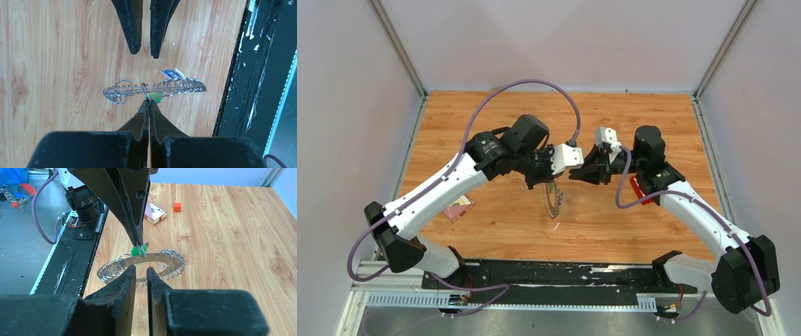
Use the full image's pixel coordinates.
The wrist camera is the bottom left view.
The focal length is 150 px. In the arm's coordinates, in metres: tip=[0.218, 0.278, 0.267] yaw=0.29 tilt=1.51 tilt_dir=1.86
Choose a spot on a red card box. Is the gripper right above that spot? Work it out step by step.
Red card box: at (154, 212)
Where the gripper would land: (139, 322)
Offset right in the image ≈ 0.041 m
Offset up in the image ≈ 0.357 m
Image right, in the arm's axes = (cos(yaw), sin(yaw)) = (cos(0.29), sin(0.29)) = (0.958, 0.286)
Image up, in the arm's axes = (-sin(yaw), cos(yaw)) = (-0.286, 0.958)
Move = offset right · image right + offset up · image up = 0.041 · (0.958, 0.286) + 0.357 · (-0.286, 0.958) = (-0.063, 0.354) m
New position = tip + move = (0.218, 0.278) + (-0.063, 0.354) = (0.155, 0.632) m
Length of the move = √((-0.063)² + 0.354²) = 0.360 m
Lined up (within 0.02 m)? 0.360 ≥ 0.02, so no
